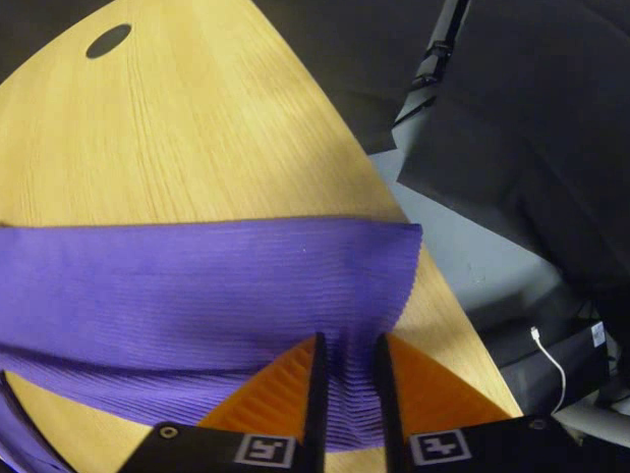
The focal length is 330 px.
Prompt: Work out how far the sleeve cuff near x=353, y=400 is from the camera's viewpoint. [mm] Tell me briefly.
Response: Along the camera's viewing axis, the sleeve cuff near x=353, y=400 is 129 millimeters out.

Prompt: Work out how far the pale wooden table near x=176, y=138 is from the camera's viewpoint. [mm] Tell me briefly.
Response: Along the camera's viewing axis, the pale wooden table near x=176, y=138 is 175 millimeters out.

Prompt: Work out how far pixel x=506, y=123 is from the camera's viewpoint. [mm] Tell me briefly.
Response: Along the camera's viewing axis, pixel x=506, y=123 is 534 millimeters out.

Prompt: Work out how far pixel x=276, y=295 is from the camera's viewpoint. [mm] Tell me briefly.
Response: Along the camera's viewing axis, pixel x=276, y=295 is 147 millimeters out.

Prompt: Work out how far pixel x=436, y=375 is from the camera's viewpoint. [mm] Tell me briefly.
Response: Along the camera's viewing axis, pixel x=436, y=375 is 101 millimeters out.

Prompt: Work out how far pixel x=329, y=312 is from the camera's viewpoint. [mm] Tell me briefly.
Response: Along the camera's viewing axis, pixel x=329, y=312 is 143 millimeters out.

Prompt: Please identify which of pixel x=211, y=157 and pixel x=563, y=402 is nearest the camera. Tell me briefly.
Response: Between pixel x=211, y=157 and pixel x=563, y=402, the lens is nearest to pixel x=211, y=157.

